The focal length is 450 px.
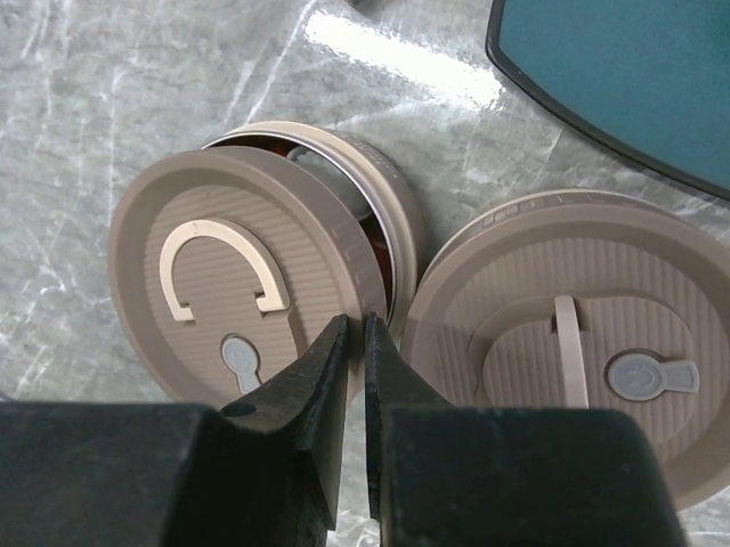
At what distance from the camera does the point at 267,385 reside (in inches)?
3.45

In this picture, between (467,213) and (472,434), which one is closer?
(472,434)

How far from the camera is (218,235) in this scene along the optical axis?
0.16m

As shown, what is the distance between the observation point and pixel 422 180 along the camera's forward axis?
0.681 ft

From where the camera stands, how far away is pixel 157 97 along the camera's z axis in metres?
0.24

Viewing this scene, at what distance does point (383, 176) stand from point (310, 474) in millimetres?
129

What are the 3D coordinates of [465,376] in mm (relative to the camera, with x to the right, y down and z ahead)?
(32, 37, 158)

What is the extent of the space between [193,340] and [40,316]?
8.08 inches

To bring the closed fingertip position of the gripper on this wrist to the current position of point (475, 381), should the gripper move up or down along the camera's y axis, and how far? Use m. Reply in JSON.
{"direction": "down", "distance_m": 0.020}

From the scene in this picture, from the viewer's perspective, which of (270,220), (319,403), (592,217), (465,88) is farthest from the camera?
(465,88)

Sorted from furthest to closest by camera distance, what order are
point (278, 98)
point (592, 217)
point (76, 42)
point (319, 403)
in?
point (76, 42)
point (278, 98)
point (592, 217)
point (319, 403)

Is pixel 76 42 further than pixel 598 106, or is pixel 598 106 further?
pixel 76 42

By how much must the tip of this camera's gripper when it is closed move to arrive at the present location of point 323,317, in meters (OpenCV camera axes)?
(-0.012, -0.002, 0.007)

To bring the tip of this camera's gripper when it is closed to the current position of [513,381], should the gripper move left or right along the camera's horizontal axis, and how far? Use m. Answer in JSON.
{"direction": "right", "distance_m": 0.053}

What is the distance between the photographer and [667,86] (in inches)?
6.23

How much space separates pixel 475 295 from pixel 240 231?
0.08 meters

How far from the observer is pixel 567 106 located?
0.17m

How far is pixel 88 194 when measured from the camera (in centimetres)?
26.9

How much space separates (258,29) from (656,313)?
0.21 meters

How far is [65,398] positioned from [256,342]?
0.817 feet

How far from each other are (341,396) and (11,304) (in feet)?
1.07

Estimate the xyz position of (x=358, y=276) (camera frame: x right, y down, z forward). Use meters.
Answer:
(-0.005, 0.002, 0.143)

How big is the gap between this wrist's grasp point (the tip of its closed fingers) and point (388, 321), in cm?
2.3

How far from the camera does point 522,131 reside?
7.48 inches

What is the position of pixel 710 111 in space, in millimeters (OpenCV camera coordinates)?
(119, -57, 156)

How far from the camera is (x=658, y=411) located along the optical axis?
0.462 ft
